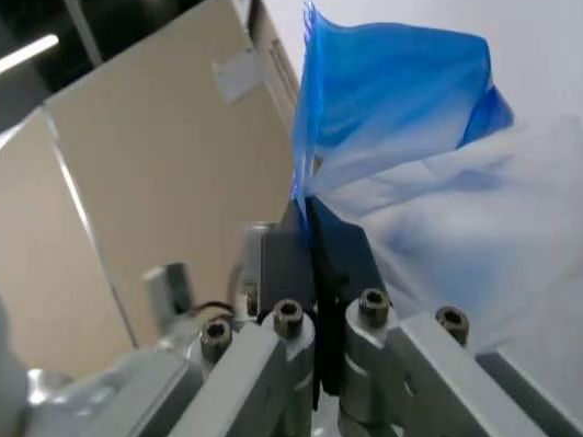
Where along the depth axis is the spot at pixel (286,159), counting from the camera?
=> Approximately 228.6 centimetres.
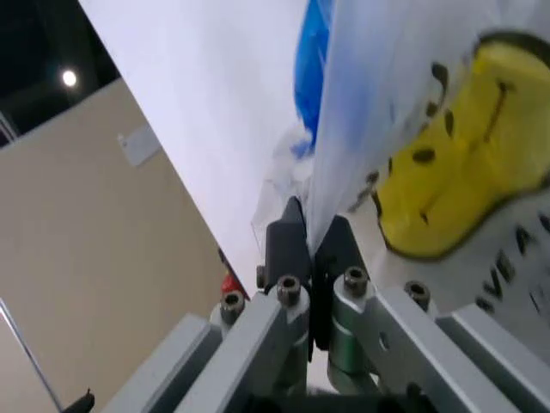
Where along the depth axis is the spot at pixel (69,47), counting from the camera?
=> Approximately 367.8 centimetres.
